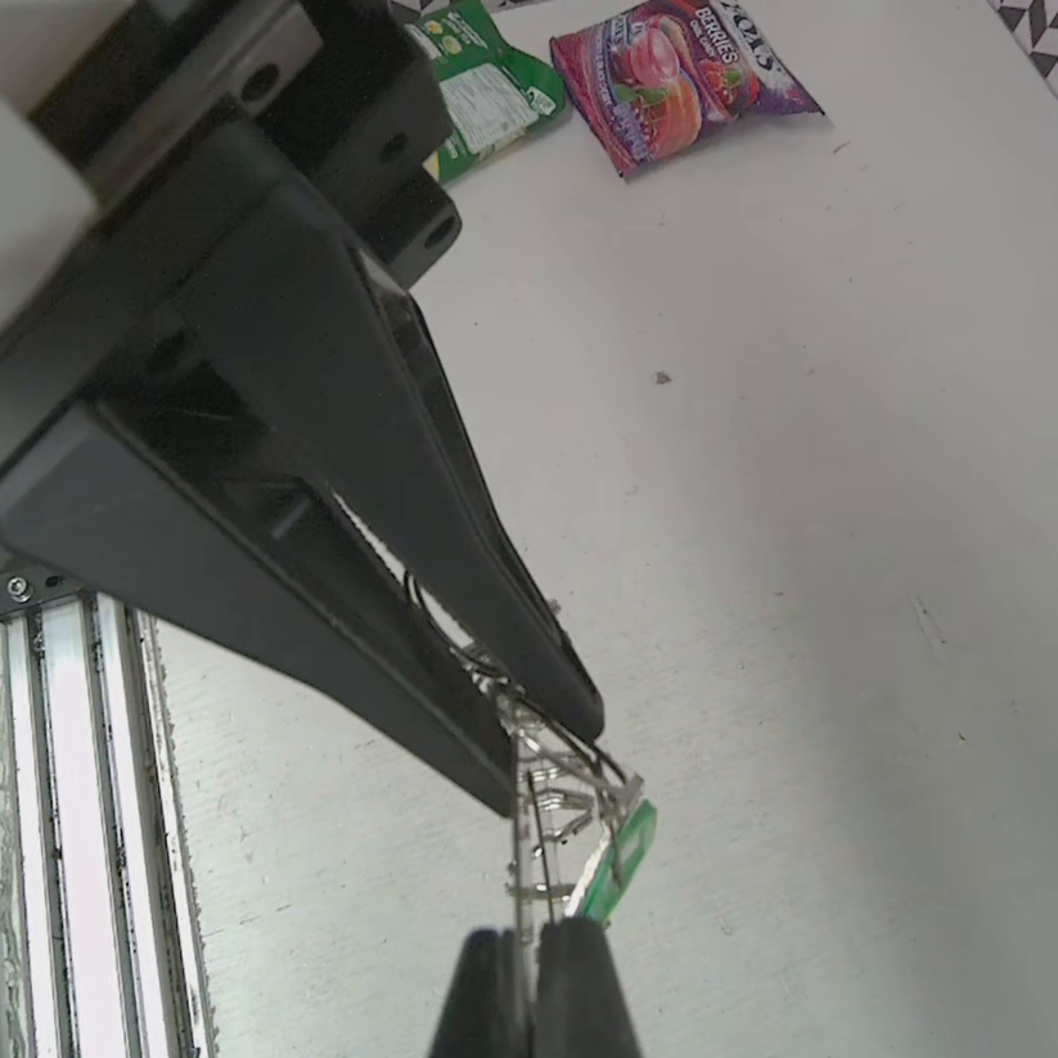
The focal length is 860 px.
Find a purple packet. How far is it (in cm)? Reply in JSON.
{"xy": [669, 68], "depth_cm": 61.0}
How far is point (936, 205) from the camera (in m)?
0.605
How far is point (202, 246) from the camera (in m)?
0.101
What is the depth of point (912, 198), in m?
0.606
